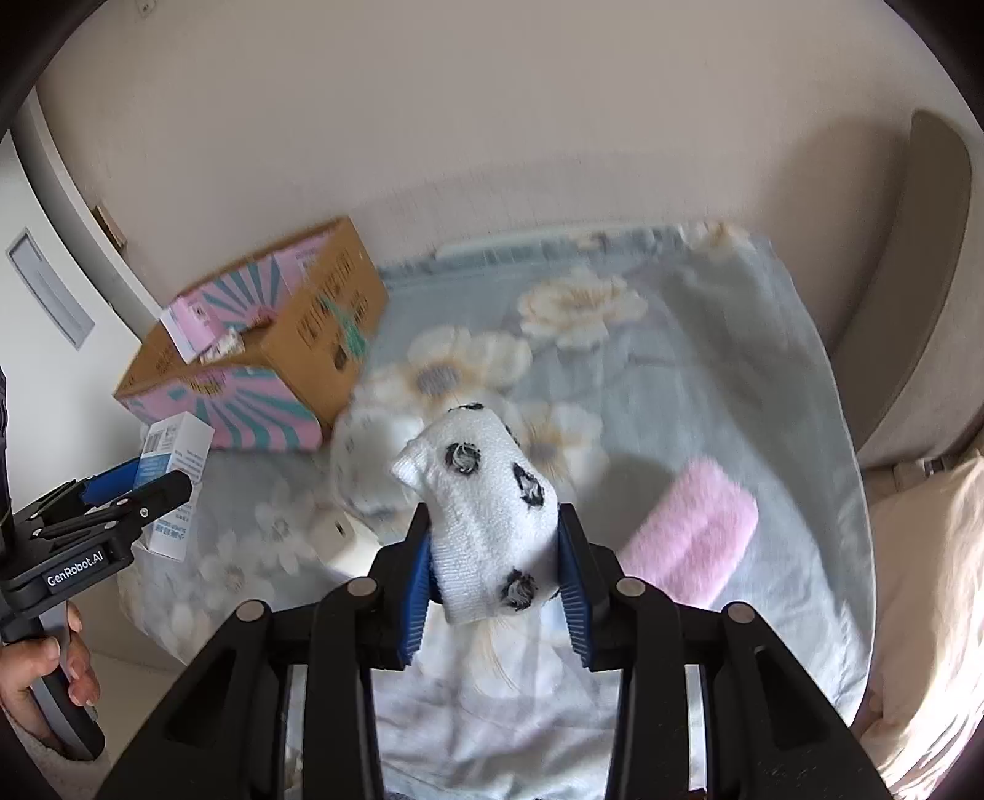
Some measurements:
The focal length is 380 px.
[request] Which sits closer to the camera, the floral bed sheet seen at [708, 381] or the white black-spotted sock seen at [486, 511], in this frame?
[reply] The white black-spotted sock
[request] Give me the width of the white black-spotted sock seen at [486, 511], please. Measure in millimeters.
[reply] Roughly 36 mm
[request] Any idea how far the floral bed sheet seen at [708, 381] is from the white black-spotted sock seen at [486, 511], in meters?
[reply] Roughly 0.192 m
